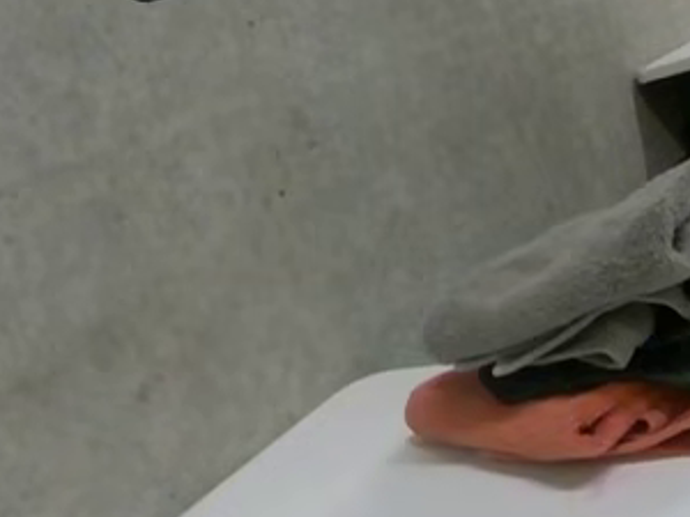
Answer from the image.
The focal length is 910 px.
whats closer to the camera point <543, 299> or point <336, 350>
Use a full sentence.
Of point <336, 350> and point <543, 299>, the one nearer the lens is point <543, 299>.

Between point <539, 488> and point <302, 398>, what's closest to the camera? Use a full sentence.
Looking at point <539, 488> and point <302, 398>, what sits nearer the lens is point <539, 488>.

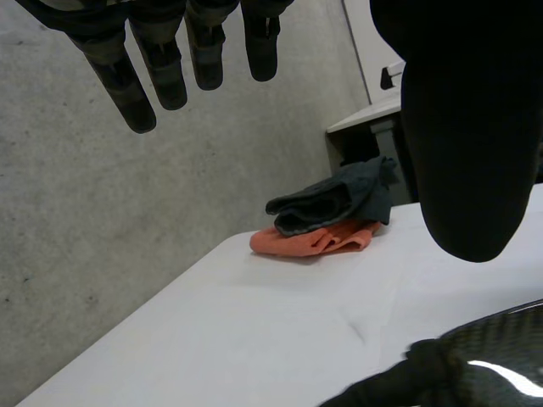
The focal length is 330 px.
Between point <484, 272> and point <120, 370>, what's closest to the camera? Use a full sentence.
Looking at point <484, 272> and point <120, 370>, what sits nearer the lens is point <484, 272>.

